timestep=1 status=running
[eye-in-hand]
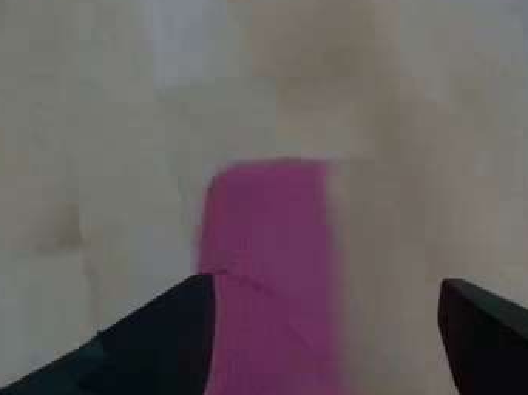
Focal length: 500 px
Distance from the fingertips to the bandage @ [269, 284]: 8.6 centimeters.
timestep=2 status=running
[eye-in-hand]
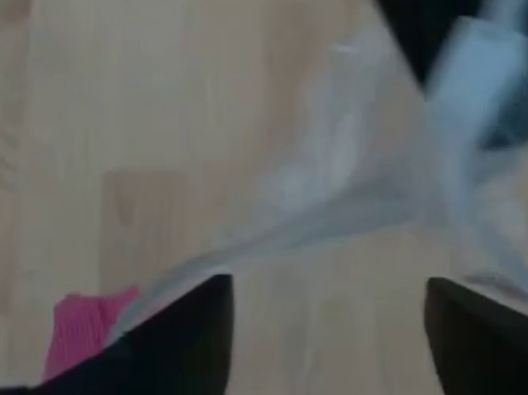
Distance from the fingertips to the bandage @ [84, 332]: 16.5 centimeters.
